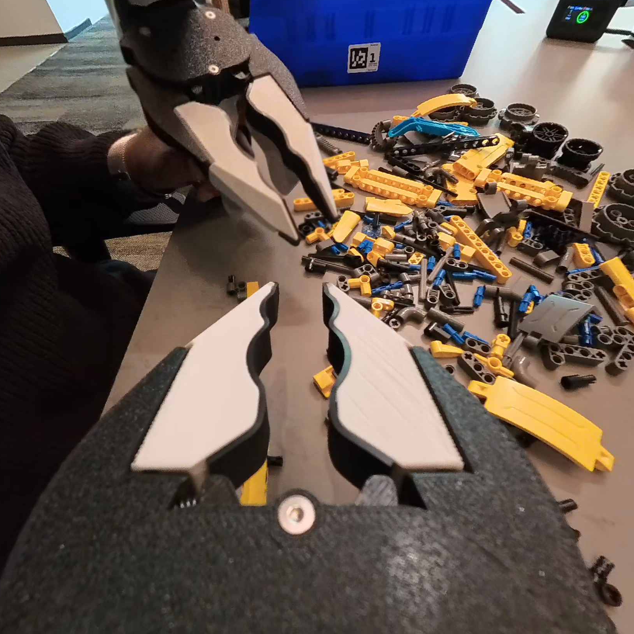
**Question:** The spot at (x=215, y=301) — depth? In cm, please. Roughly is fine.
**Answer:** Depth: 23cm.

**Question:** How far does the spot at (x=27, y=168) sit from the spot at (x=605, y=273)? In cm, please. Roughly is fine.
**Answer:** Just about 48cm.

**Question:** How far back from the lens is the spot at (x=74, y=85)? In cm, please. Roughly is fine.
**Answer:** Around 230cm.

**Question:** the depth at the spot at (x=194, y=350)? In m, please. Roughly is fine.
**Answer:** The depth is 0.09m.

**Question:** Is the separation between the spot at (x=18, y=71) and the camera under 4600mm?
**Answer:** Yes.

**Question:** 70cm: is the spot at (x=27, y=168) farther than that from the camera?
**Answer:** No.

